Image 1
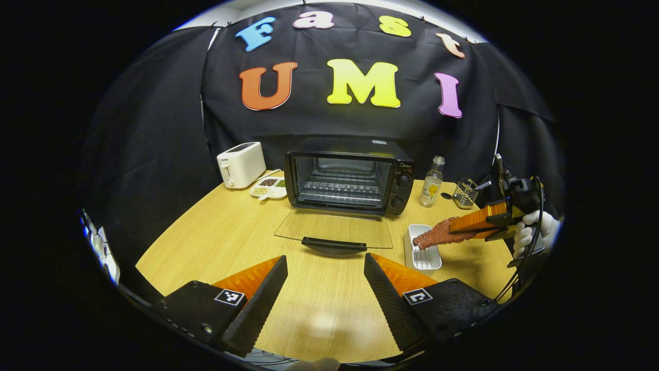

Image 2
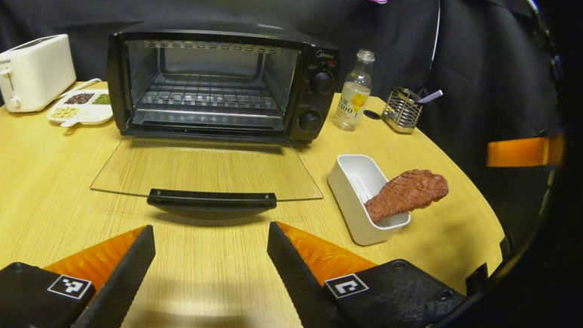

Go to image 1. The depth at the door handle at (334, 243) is 0.317 m.
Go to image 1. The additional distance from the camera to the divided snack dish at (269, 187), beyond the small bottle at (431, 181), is 0.142 m.
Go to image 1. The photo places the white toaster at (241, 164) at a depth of 0.551 m.
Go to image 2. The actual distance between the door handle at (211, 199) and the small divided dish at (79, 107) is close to 0.377 m.
